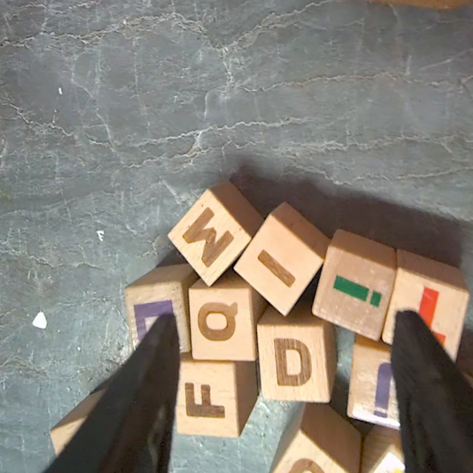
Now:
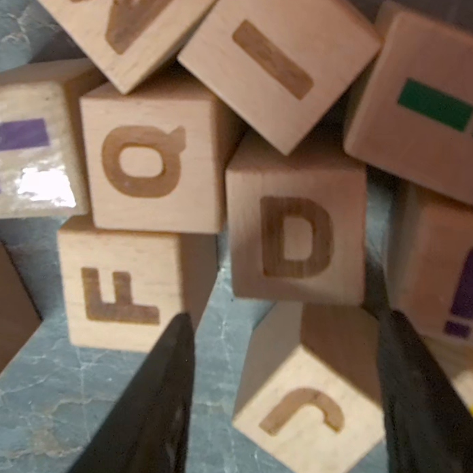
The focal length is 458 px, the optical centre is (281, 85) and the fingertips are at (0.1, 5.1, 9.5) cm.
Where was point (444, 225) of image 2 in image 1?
[364, 352]
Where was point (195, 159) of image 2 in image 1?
[242, 319]
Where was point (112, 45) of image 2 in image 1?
[204, 263]
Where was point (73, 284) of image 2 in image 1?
[180, 393]
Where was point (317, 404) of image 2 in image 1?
[311, 469]
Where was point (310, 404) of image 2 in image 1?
[307, 470]
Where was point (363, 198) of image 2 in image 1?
[327, 340]
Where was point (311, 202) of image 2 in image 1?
[298, 341]
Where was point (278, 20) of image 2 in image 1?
[277, 249]
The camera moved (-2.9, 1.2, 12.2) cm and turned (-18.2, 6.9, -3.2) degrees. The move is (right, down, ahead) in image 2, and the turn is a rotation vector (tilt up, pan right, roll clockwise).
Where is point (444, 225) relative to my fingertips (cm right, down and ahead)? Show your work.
Same point in image 1: (364, 352)
Lens distortion: small
With the camera's turn undone = (364, 352) rotated by (18.2, -6.9, 3.2) degrees = (292, 183)
Shift in x = 292 - 444 = -152 px
Pixels from centre = 292 - 281 = 11 px
Depth = (focal length * move right - pixels from centre * move ahead) / shift = (458 * (-2.9) - 11 * 12.2) / (-152) = (-1328.2 - 134.2) / (-152) = -1462.4 / (-152) = 9.6 cm
Right of the camera: about 3.4 cm
Down from the camera: about 2.7 cm
From the fingertips = (right, down, depth) - fingertips = (3.4, 2.7, 9.6) - (0.1, 5.1, 9.5) = (3.3, -2.4, 0.1) cm
Between the fingers? no
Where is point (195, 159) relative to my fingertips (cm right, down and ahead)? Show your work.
Same point in image 1: (242, 319)
Lens distortion: small, but non-square pixels can throw off triangulation
Depth by eye: about 10.0 cm
Right of the camera = (x - centre x) * depth / focal length = (195 - 281) * 10.0 / 458 = -1.9 cm
Down from the camera = (y - centre y) * depth / focal length = (159 - 85) * 10.0 / 458 = 1.6 cm
From the fingertips = (right, down, depth) - fingertips = (-1.9, 1.6, 10.0) - (0.1, 5.1, 9.5) = (-2.0, -3.5, 0.5) cm
Between the fingers? no
